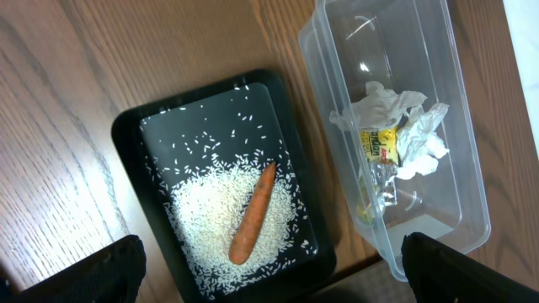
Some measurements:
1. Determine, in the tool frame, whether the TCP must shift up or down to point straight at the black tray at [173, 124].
down
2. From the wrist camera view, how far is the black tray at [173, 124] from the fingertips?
about 26.2 centimetres
